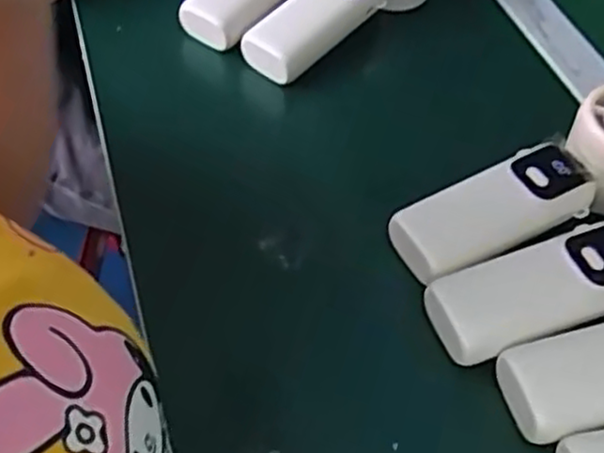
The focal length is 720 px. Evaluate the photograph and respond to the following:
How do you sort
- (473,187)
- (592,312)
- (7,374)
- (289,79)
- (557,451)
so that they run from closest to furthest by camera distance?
1. (7,374)
2. (557,451)
3. (592,312)
4. (473,187)
5. (289,79)

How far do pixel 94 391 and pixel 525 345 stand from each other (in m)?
0.194

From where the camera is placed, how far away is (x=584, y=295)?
334 mm

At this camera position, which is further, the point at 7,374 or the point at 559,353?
the point at 559,353

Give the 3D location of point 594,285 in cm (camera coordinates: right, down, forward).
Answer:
(13.5, 2.7, 33.4)

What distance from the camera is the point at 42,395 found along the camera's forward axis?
20.3 cm

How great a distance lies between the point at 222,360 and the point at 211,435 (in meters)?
0.039

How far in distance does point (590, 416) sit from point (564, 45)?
297 millimetres

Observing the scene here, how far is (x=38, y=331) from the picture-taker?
21.8 cm

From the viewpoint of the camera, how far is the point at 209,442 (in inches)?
11.79

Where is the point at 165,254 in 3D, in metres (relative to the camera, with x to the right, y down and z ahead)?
(-0.069, 0.014, 0.364)

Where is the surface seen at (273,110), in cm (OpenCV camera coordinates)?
(-1.9, -7.6, 47.0)

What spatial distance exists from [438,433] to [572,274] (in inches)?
3.82

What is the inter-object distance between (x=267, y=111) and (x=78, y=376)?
288 mm

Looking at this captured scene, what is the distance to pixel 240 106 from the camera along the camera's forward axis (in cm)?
47.8

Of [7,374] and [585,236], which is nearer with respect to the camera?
[7,374]

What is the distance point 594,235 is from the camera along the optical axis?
348 millimetres

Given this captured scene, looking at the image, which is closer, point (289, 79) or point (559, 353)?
point (559, 353)

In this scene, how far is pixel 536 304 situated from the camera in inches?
13.14

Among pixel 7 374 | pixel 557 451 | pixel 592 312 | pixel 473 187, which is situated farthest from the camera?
pixel 473 187

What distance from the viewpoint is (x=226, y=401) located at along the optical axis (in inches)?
12.52

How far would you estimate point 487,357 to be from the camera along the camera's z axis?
328mm

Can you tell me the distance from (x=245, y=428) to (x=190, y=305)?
69 millimetres
